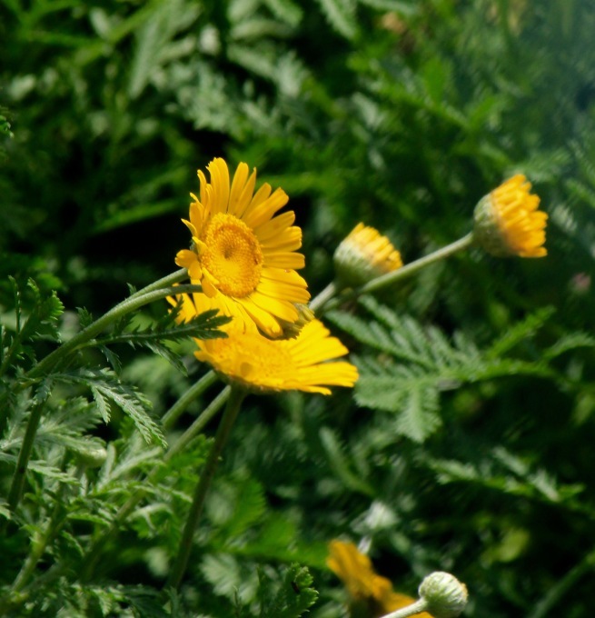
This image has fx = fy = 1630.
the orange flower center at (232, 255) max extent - 17 millimetres
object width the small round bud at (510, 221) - 18 millimetres
